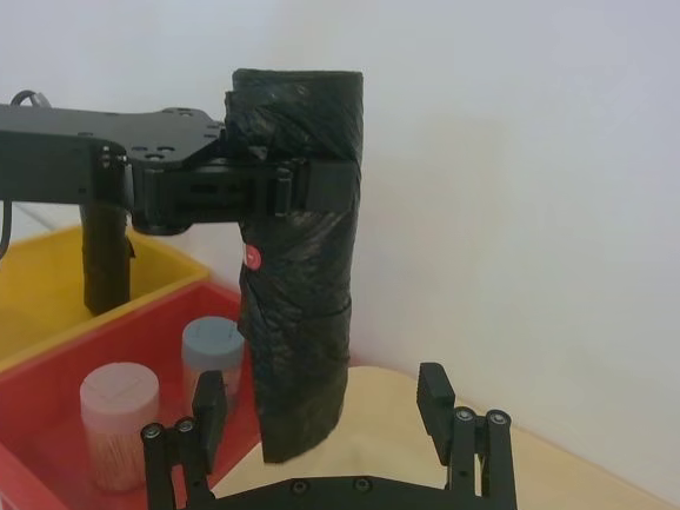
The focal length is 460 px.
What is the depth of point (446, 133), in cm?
31.1
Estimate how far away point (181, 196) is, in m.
0.15
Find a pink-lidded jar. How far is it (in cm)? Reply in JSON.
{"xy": [119, 395], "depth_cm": 29.8}
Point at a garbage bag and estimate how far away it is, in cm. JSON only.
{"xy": [286, 114], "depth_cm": 14.8}
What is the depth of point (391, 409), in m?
0.38
